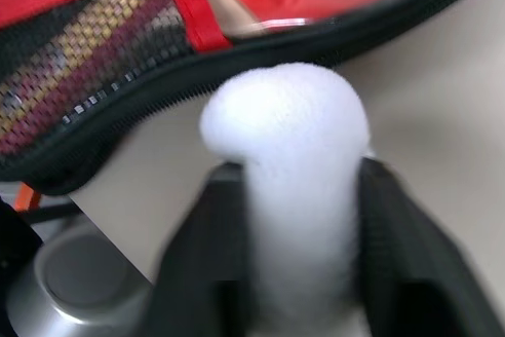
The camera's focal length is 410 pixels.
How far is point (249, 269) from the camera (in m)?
0.067
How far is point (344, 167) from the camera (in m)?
0.074
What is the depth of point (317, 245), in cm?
7.1
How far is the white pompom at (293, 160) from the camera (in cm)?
7.7
